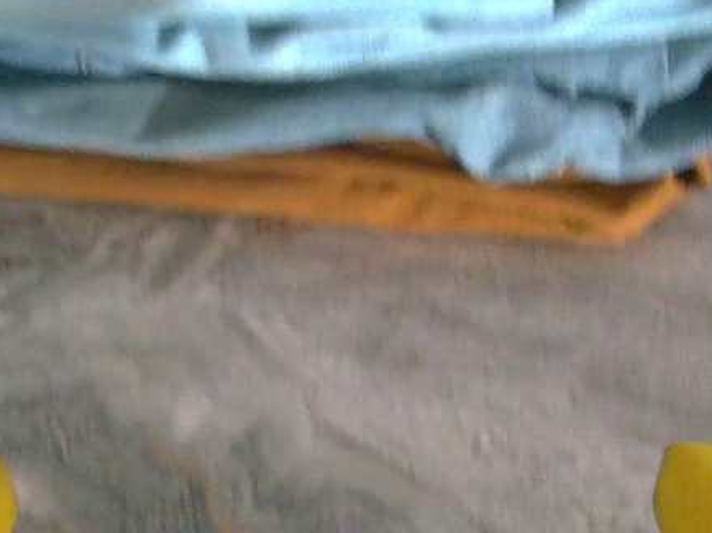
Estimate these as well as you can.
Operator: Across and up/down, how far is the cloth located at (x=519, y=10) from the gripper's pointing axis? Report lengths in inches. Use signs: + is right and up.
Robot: (2.0, 2.1)
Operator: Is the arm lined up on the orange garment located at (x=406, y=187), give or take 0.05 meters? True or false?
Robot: true
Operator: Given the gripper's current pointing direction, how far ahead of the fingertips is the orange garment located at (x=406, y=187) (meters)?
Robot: 0.129
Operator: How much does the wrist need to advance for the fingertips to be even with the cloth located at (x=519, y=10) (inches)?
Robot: 4.5
